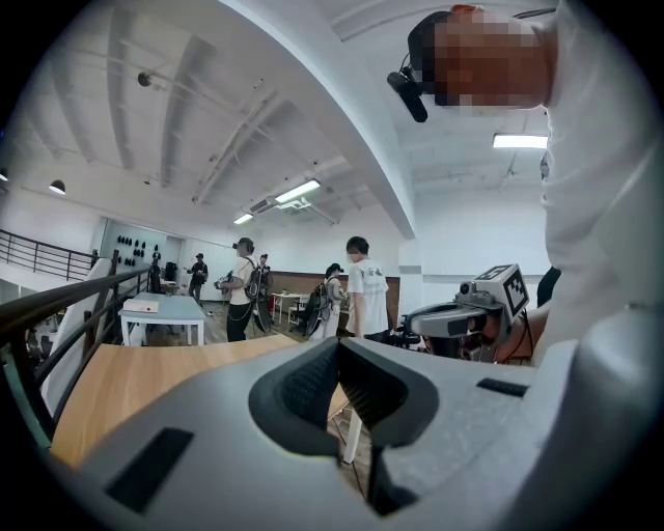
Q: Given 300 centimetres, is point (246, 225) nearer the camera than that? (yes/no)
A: no
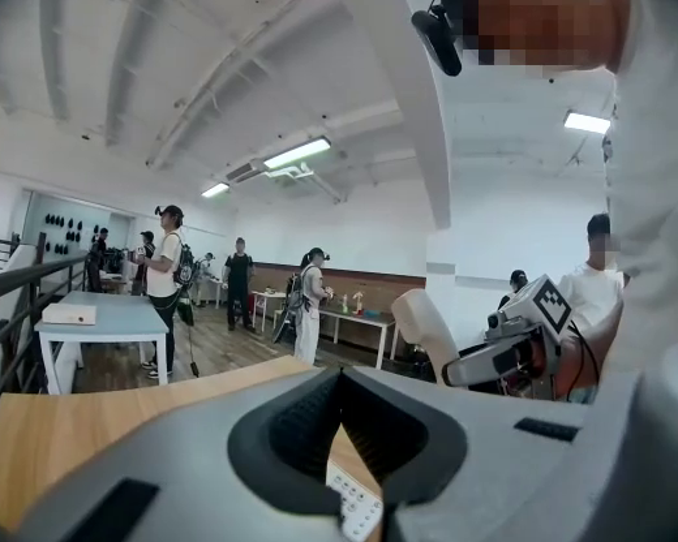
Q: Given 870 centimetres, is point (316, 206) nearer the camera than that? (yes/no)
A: yes
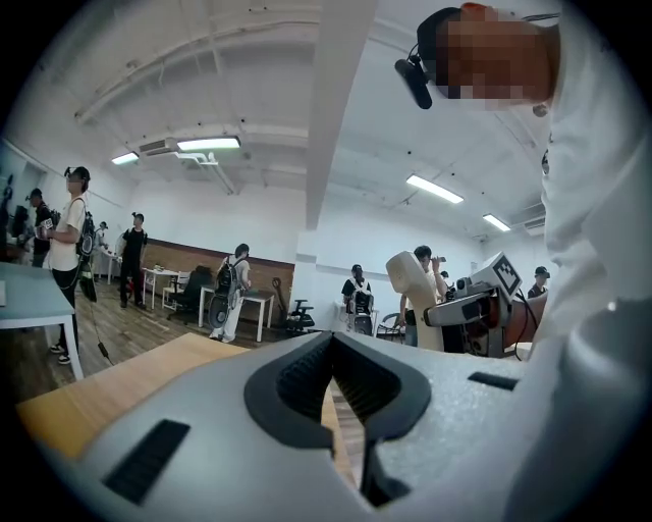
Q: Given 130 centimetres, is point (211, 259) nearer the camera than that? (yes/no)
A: no
